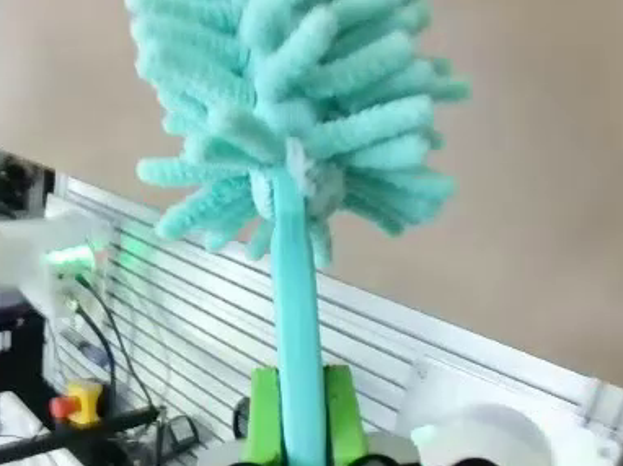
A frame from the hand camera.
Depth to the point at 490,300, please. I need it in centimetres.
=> 42.5 cm
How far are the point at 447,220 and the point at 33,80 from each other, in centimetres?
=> 70.3 cm
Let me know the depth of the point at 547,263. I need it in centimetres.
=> 39.5 cm
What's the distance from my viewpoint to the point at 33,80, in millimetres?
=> 838 mm
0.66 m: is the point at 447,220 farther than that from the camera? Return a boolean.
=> false
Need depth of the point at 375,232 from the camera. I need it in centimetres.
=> 48.3 cm
